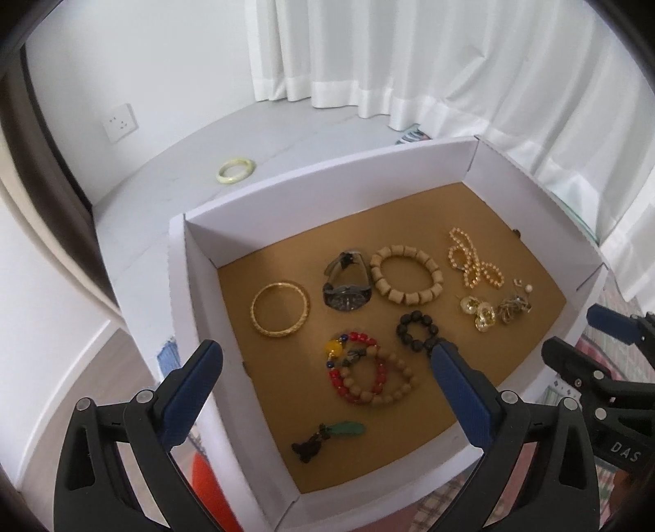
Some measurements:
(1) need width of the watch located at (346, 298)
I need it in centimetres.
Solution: 5.1 cm
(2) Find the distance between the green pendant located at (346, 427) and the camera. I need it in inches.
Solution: 7.8 in
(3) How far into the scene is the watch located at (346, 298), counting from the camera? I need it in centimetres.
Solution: 25.6 cm
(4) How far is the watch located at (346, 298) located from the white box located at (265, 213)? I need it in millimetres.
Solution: 134 mm
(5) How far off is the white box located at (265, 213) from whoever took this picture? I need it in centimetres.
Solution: 28.1 cm
